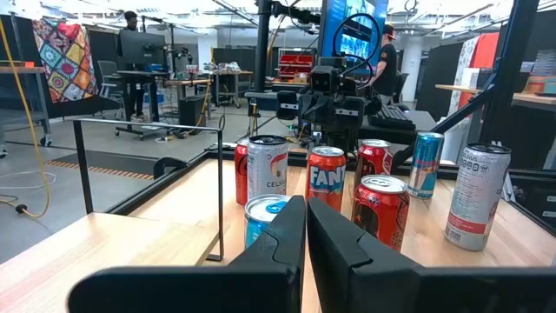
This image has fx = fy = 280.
Operator: Seen from behind a backlit sign showing this photo, does the red Coke can at pixel (x=240, y=155) appear to the right or left of the red cola can at pixel (x=380, y=201)?
Robot: right
Operator: The red cola can at pixel (x=380, y=201) never gets reached by a sideways scan starting at the image centre if the scan goes which way, right or left?
Robot: left
Operator: If you ran a tape measure from the lens to each object, which of the red Coke can at pixel (x=240, y=155) or the red cola can at pixel (x=380, y=201) would give the smaller reading?
Robot: the red cola can
